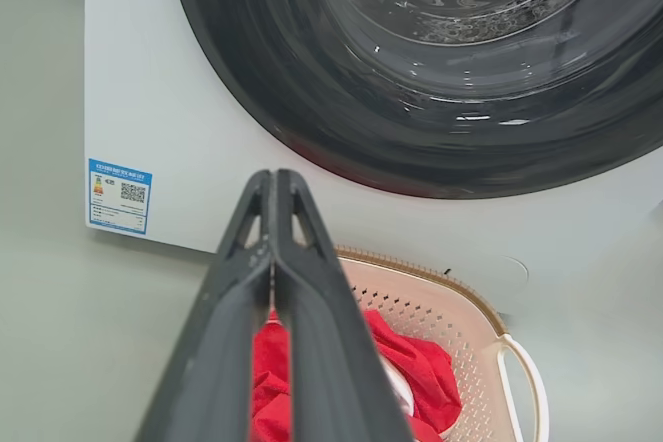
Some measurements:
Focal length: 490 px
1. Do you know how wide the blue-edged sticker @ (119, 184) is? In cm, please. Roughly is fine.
7 centimetres, roughly.
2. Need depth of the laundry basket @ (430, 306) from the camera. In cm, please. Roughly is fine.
Looks like 53 centimetres.
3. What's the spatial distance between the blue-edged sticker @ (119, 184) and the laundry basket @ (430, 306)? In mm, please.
It comes to 374 millimetres.
